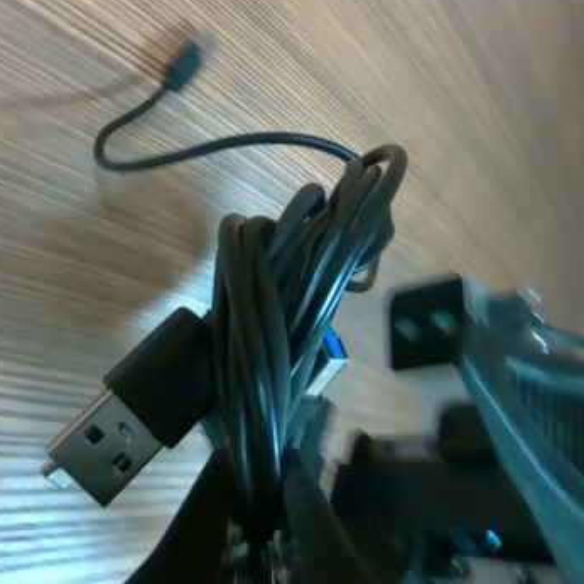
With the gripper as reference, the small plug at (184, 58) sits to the left.
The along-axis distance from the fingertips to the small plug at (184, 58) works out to 18.1 cm.
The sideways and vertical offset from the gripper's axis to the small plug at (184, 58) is 3.2 cm to the left and 5.5 cm up.
